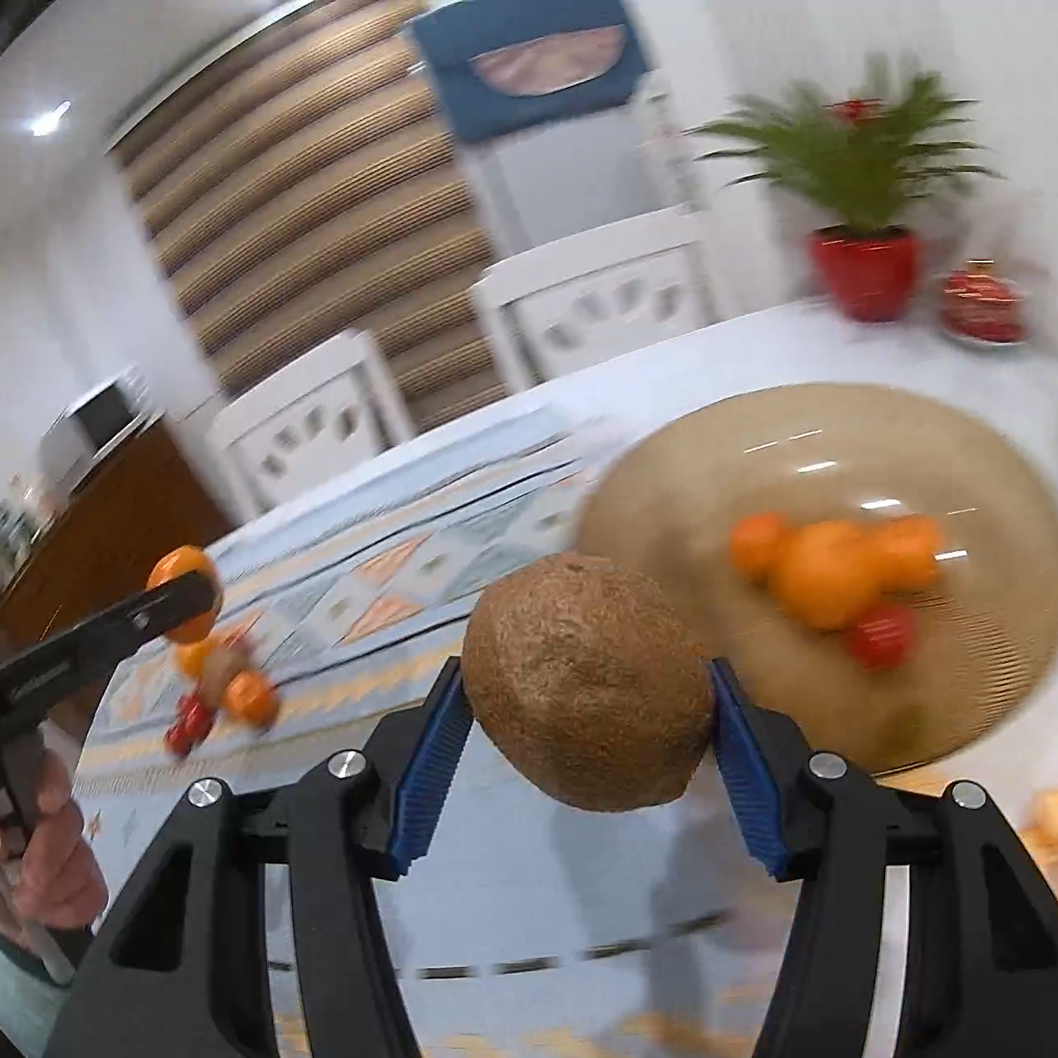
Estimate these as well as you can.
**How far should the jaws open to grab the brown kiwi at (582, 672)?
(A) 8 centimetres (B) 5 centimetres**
B

